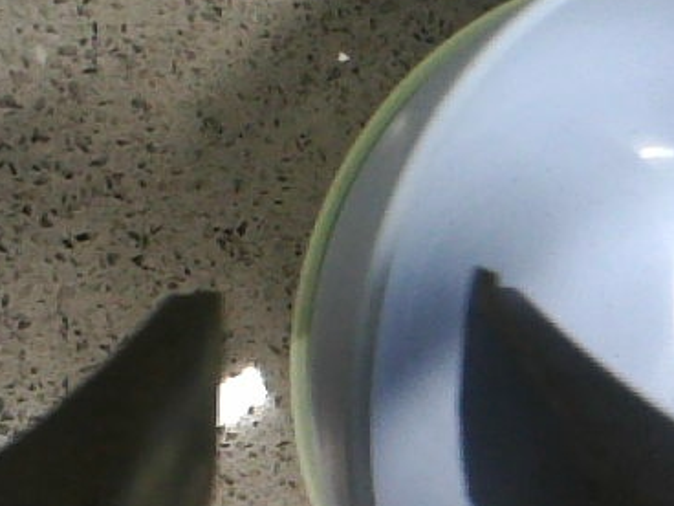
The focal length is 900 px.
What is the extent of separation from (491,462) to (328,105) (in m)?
0.107

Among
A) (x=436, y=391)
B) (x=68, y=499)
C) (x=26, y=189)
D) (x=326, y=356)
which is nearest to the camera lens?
(x=68, y=499)

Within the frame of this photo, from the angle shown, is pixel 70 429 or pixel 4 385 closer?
pixel 70 429

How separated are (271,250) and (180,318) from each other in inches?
3.62

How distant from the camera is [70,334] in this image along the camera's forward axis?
0.193m

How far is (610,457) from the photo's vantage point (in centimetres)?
8.3

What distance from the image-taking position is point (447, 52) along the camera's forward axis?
6.36 inches

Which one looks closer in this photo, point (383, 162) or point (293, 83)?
point (383, 162)

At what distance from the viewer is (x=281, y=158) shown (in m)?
0.197

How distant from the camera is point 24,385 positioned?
0.632 ft

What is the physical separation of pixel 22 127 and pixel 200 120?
3.7cm

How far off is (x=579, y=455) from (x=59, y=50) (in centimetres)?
14.2

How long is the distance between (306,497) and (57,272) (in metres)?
0.073

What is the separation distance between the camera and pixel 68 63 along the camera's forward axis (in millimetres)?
187

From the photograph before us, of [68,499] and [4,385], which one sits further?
[4,385]

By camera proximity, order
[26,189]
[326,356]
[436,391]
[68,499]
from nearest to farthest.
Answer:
[68,499] → [326,356] → [436,391] → [26,189]

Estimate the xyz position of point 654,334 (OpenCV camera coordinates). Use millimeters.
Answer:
(66, 17, 189)

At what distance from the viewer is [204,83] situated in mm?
192

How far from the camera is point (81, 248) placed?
19.1 cm

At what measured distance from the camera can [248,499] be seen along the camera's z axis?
20.4 centimetres

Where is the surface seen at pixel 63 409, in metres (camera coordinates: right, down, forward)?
(-0.026, 0.015, 0.088)

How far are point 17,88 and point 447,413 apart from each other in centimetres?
10.9

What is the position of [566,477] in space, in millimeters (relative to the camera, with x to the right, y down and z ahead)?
(22, 21, 89)
